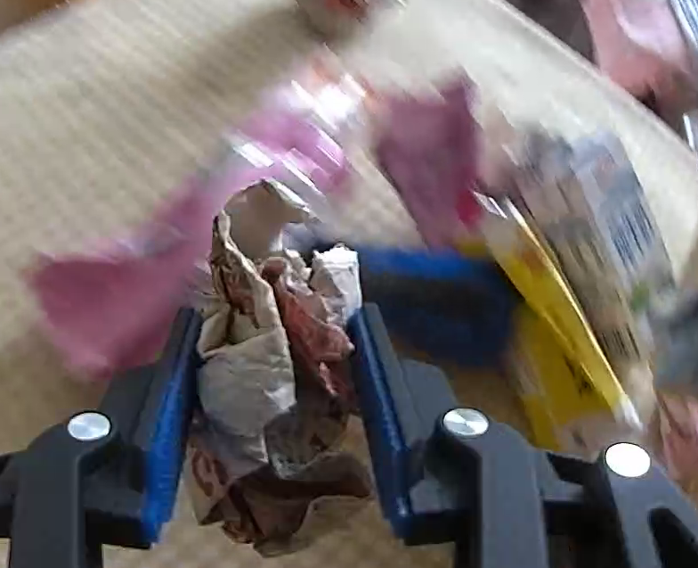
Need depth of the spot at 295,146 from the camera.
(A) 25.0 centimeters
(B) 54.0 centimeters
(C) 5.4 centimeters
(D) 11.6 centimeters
(A)
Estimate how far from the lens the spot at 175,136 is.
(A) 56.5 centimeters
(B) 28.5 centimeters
(B)
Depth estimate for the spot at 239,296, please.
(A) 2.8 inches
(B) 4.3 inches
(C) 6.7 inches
(B)
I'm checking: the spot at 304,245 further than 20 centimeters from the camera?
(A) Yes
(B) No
(B)
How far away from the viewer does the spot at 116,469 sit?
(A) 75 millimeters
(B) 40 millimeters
(A)
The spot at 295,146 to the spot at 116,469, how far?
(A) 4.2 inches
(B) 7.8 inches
(B)
